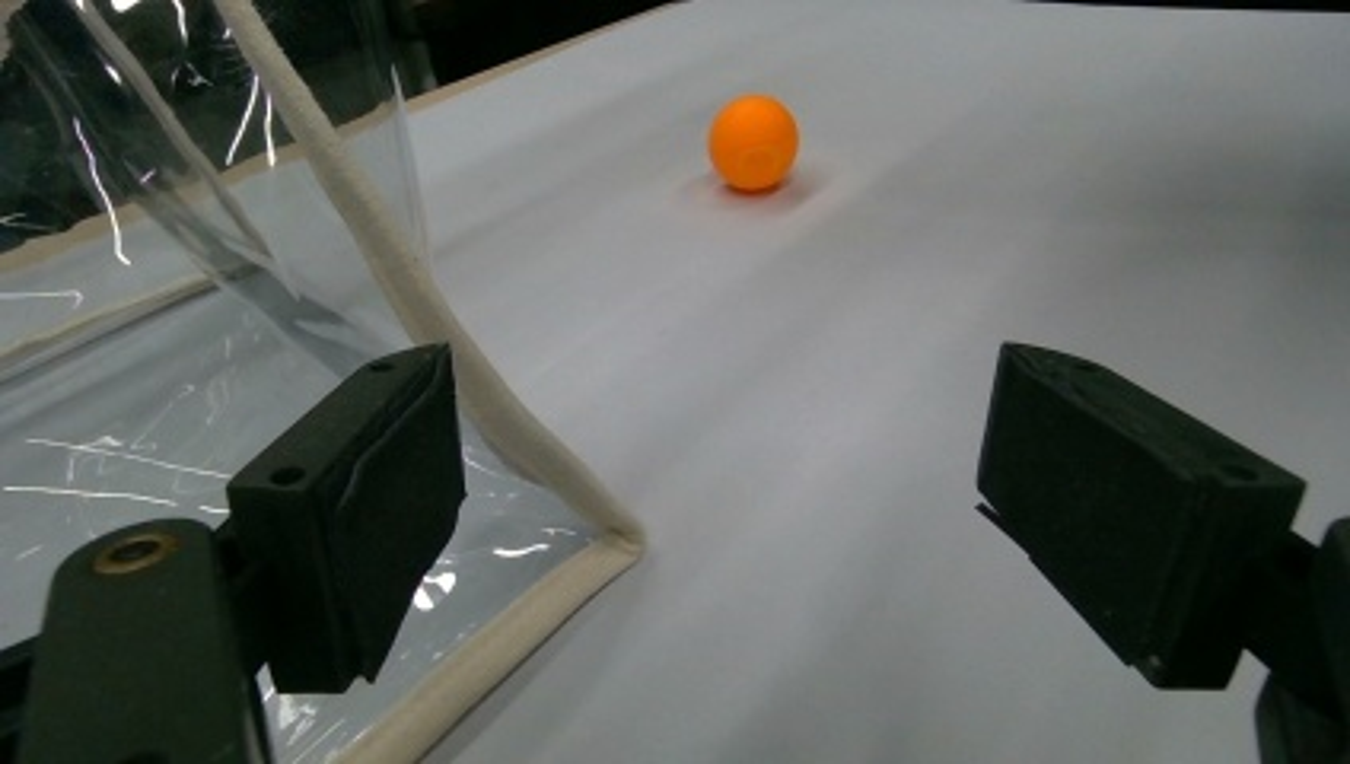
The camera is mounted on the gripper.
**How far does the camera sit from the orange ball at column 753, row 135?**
29.7 centimeters.

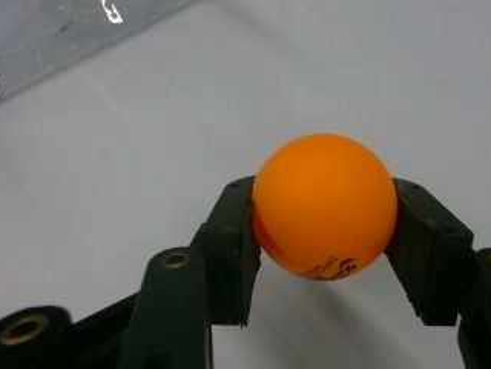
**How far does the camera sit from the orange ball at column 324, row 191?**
7.1 centimeters.

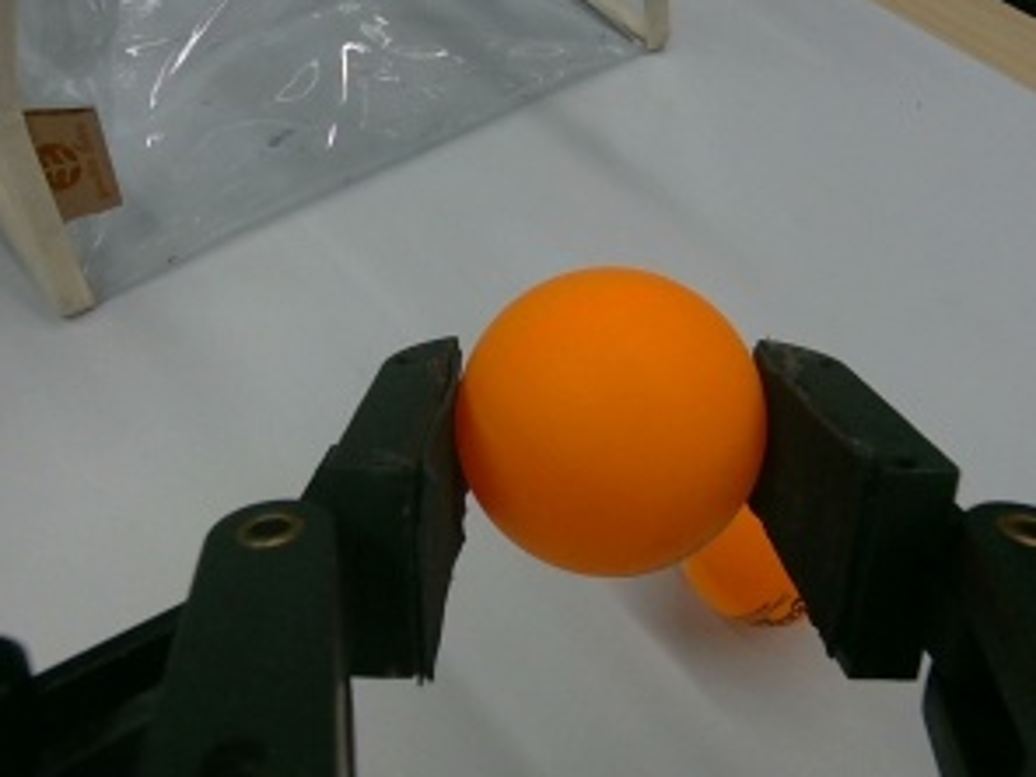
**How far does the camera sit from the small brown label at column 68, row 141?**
20.7 centimeters.

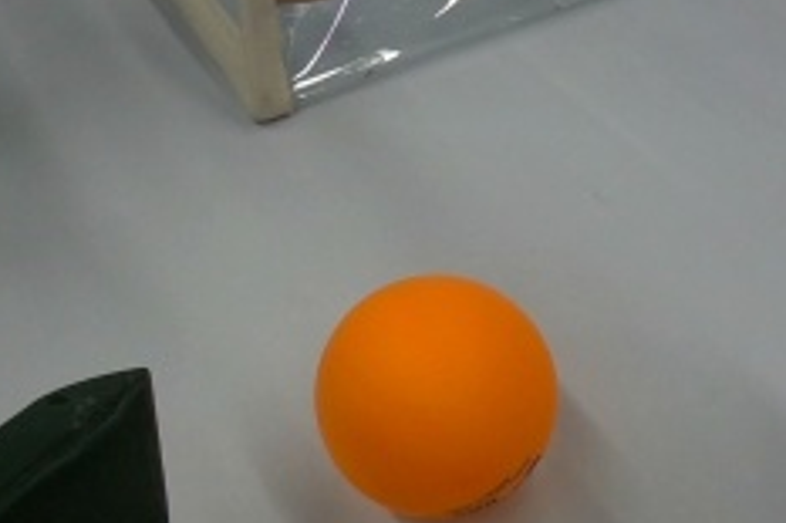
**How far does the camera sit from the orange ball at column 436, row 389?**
10.7 centimeters.

